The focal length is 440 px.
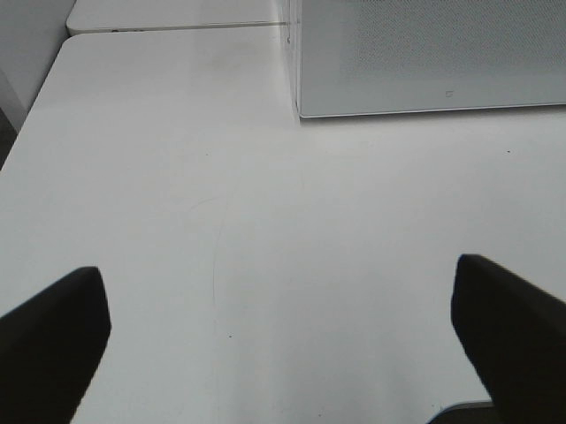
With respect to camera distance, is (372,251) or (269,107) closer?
(372,251)

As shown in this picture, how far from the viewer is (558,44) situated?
477 millimetres

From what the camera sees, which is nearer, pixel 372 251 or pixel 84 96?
pixel 372 251

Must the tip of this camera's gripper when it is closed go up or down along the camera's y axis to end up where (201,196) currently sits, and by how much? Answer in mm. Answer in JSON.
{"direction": "up", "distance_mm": 27}

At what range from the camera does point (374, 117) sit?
0.553 metres

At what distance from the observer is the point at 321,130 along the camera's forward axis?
0.542 meters

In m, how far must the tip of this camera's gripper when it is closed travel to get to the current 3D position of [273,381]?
0.256

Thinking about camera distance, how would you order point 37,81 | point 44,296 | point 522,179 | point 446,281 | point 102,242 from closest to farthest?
point 44,296, point 446,281, point 102,242, point 522,179, point 37,81

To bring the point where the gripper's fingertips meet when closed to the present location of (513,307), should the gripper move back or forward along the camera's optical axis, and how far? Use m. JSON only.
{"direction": "back", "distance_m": 0.026}

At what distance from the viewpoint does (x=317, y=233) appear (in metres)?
0.440

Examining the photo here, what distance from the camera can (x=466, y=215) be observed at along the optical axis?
0.448 metres

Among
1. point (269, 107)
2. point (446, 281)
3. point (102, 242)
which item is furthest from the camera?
point (269, 107)

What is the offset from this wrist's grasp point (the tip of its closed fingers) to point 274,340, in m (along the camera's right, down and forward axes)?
(-0.006, 0.093, 0.249)

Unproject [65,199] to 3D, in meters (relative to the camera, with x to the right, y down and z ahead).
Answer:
(-0.236, 0.007, 0.481)

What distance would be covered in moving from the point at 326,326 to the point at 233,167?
8.51 inches

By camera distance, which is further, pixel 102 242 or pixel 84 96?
pixel 84 96

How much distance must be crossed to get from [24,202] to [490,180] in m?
0.508

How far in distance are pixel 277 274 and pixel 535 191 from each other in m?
0.289

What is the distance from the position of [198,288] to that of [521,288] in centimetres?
33.8

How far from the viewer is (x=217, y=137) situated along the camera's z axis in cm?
54.1

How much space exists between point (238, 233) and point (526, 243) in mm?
280

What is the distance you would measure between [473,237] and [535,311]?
37.0 centimetres

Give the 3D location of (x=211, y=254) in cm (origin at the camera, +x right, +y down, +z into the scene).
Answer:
(-6.8, 6.1, 42.8)

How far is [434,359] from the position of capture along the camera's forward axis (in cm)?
35.5

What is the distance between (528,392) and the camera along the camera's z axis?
9.1 centimetres

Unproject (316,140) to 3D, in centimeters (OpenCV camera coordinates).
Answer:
(4.2, -6.4, 53.1)

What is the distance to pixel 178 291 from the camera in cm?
40.3
